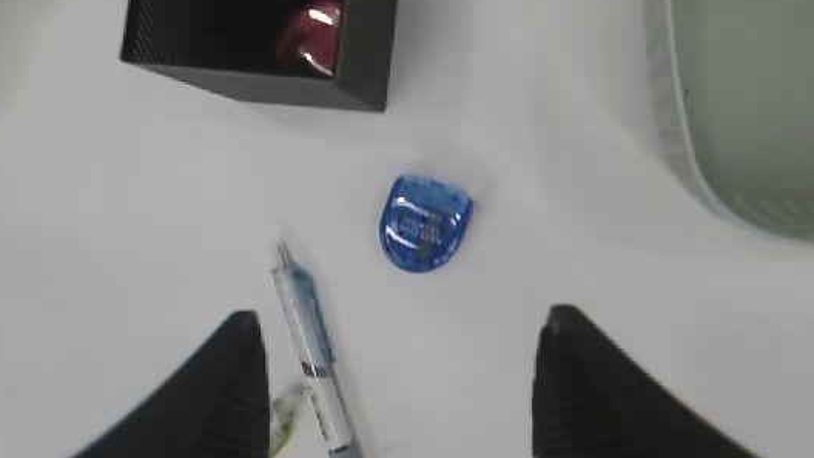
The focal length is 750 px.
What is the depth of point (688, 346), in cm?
32.2
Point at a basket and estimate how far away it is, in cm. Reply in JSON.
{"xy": [665, 62], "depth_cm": 25.1}
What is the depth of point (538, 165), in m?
0.334
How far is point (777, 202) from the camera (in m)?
0.315
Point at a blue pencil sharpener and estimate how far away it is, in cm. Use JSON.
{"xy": [424, 225], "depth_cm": 32.4}
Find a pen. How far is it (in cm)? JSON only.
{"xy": [321, 400], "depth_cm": 33.4}
